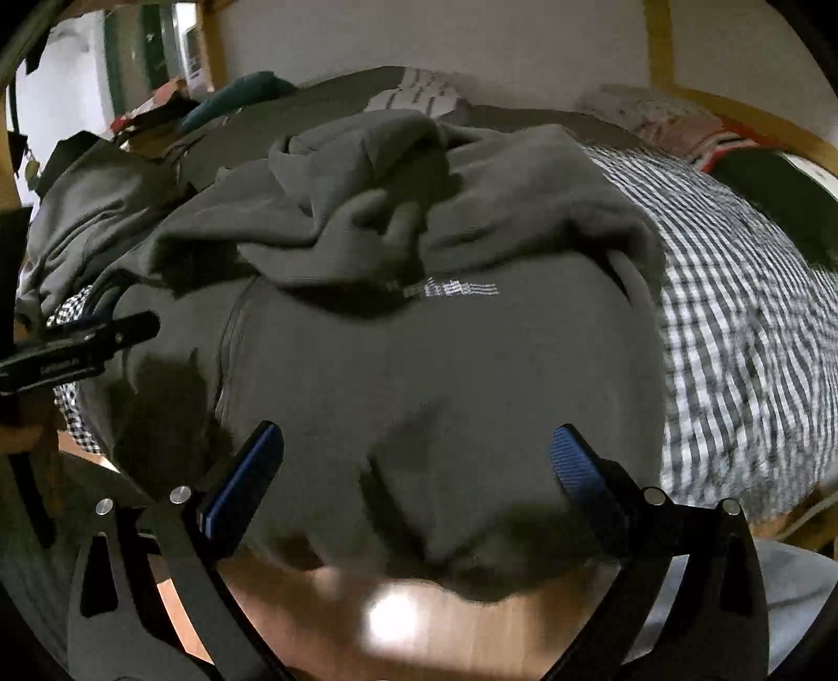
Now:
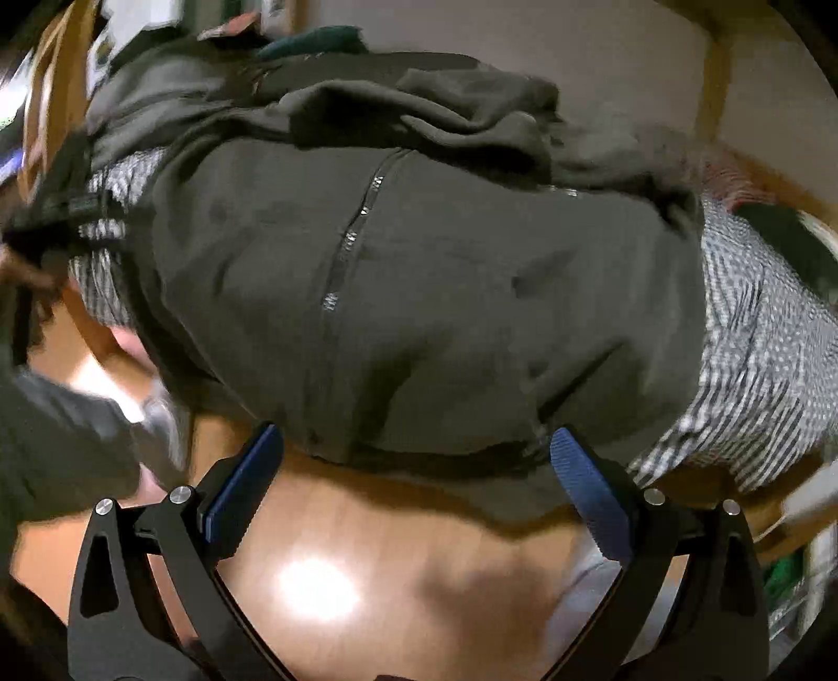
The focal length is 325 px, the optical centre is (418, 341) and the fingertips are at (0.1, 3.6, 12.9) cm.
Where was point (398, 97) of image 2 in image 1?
[225, 227]
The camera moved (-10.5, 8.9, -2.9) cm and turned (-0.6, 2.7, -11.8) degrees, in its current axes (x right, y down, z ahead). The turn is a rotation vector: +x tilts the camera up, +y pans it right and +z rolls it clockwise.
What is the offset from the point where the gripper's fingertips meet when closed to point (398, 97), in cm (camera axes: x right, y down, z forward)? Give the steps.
Same point in image 1: (225, 227)
Lens distortion: too large to triangulate
Estimated depth ≈ 20.4 cm
Right of the camera ≈ -1.6 cm
Down from the camera ≈ -19.4 cm
From the fingertips = (right, down, depth) − fingertips = (-1.6, -19.4, 20.4) − (0.1, 3.6, 12.9) = (-1.7, -23.0, 7.5) cm
If I closed now, would that point be between the fingertips? no
